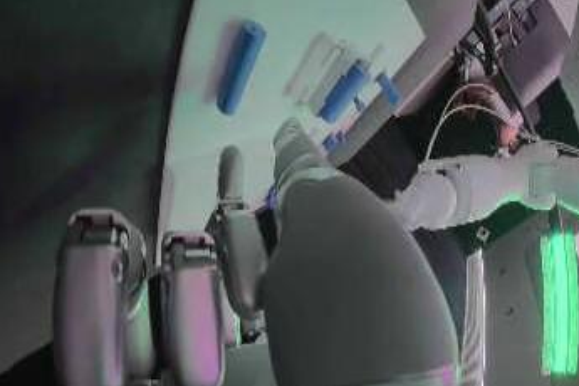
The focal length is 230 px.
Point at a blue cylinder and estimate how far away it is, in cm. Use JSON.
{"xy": [249, 41], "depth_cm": 10.4}
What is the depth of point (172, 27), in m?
0.09
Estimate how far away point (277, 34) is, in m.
0.13
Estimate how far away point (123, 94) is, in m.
0.10
